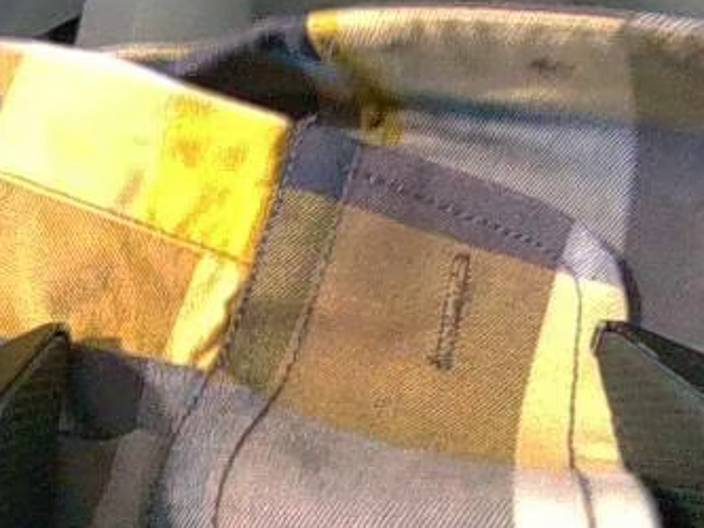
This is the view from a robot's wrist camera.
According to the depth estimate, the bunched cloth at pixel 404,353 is 4.5 inches from the camera.
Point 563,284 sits 4.9 inches from the camera.
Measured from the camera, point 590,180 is 5.0 inches away.
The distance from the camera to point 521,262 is 4.9 inches.
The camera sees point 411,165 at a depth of 4.7 inches.
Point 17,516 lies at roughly 3.4 inches from the camera.
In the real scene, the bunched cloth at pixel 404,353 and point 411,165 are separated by 1.0 inches, point to point.
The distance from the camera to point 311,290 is 4.5 inches.
